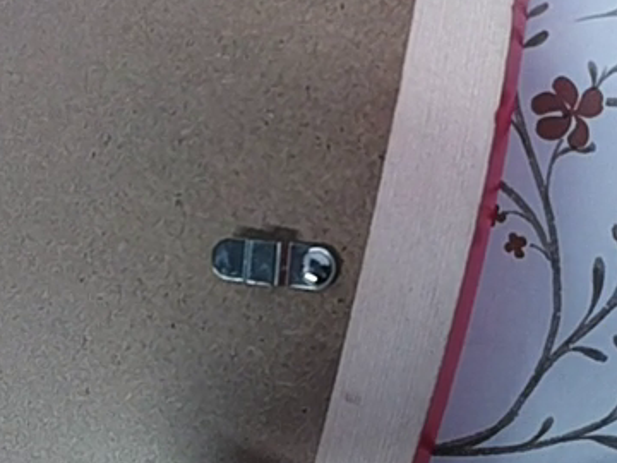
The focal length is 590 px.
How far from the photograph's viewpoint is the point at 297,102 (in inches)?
4.22

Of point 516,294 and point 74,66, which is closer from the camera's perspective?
point 516,294

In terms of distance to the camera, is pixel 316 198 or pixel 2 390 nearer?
pixel 316 198

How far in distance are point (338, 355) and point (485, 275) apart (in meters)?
0.030

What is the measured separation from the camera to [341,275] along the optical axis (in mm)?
102

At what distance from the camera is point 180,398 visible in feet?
0.377

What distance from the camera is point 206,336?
11.3 cm

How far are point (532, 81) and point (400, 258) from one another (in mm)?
42

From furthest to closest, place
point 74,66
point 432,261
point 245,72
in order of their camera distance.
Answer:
point 74,66, point 245,72, point 432,261

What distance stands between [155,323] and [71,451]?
44 millimetres

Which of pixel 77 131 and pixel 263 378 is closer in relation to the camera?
pixel 263 378

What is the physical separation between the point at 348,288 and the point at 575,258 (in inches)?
1.58

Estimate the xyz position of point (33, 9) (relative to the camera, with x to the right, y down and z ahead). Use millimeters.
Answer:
(-75, -62, 141)

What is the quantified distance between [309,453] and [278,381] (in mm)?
15

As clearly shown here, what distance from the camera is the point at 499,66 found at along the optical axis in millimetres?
85

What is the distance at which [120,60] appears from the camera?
0.418 ft

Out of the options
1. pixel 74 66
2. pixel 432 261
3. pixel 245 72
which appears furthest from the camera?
pixel 74 66

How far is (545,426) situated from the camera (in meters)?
0.095

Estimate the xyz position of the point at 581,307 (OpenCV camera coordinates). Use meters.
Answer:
(0.047, 0.013, 0.094)

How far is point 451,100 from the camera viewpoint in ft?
0.288

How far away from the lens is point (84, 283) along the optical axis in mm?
127

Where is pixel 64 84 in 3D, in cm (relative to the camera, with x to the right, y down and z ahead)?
(-6.0, -3.7, 13.4)

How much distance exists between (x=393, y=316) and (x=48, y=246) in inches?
3.49
